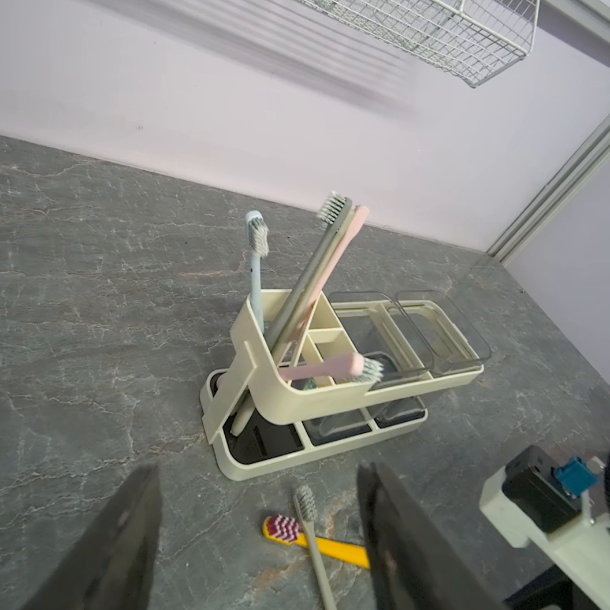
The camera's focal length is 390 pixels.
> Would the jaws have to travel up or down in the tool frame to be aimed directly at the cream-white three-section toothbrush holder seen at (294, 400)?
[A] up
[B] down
[B] down
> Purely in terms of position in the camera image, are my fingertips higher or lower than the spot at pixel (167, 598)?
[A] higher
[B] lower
[A] higher
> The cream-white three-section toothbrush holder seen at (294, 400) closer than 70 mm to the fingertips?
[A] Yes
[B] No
[B] No
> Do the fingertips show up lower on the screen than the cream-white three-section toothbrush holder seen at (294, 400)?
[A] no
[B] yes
[B] yes
